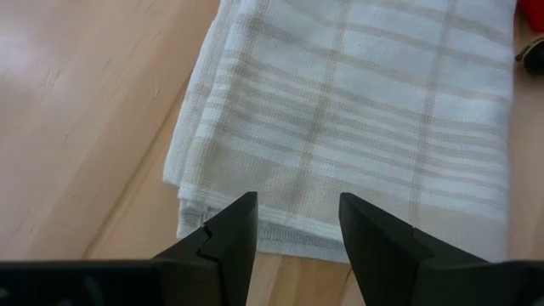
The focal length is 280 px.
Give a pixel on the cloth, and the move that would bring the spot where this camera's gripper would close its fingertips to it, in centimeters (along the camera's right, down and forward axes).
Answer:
[357, 119], offset (3.7, -4.0, 4.6)

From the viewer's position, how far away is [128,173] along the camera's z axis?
16.7 cm

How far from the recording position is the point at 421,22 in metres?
0.163

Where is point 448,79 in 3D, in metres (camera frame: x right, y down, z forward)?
(0.102, -0.045, 0.160)

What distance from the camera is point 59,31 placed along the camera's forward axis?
18.4cm

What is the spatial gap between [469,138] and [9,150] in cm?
27.2

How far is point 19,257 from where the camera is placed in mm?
156

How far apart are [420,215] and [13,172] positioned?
9.30 inches

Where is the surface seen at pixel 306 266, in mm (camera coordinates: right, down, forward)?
(19, 64, 158)

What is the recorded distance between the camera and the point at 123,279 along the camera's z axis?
3.5 centimetres

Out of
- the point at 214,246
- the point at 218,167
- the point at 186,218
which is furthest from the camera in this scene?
the point at 186,218

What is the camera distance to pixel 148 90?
17.8 centimetres

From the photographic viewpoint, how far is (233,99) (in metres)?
0.145

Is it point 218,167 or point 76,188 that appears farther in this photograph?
point 76,188

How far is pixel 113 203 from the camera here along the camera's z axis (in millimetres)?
163

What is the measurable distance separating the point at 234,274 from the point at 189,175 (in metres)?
0.075

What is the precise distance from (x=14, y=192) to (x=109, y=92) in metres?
0.081

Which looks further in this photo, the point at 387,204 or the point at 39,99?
the point at 39,99
